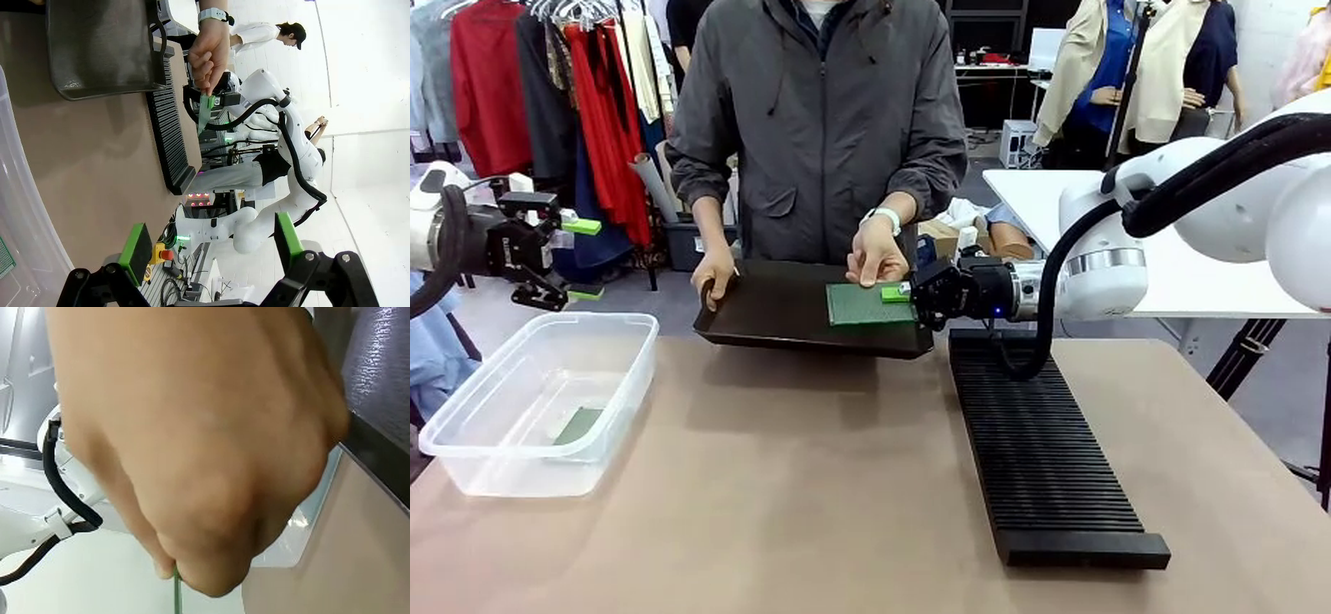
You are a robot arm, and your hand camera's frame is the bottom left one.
From the viewpoint of this photo, the spot at pixel x=393, y=538 is 39 cm away.
The distance from the camera to the spot at pixel x=13, y=318 is 378 cm.
Between the spot at pixel x=341, y=559 and the spot at pixel x=379, y=558, the one that lies farther from the camera is the spot at pixel x=341, y=559.
The spot at pixel x=334, y=480 sits 55 cm from the camera.
The distance from the camera to the spot at pixel x=380, y=603 is 38 cm.
From the lens, the spot at pixel x=29, y=387 is about 459 cm away.
The spot at pixel x=393, y=538 and the spot at pixel x=13, y=318 sit about 416 cm from each other.
